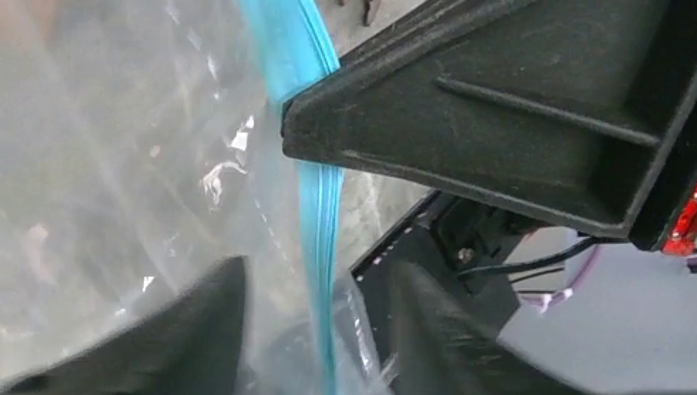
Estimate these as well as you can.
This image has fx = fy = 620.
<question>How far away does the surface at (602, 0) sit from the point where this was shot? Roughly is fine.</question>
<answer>13 centimeters.</answer>
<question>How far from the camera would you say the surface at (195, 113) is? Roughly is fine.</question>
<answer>37 centimeters.</answer>
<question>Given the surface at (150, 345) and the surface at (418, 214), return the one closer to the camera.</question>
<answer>The surface at (150, 345).</answer>
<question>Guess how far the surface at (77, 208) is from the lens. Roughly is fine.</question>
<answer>32 centimeters.</answer>
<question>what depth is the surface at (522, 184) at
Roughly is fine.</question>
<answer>14 centimeters.</answer>
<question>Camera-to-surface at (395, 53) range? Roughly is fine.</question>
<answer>13 centimeters.</answer>
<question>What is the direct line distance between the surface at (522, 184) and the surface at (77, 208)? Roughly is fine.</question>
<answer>25 centimeters.</answer>
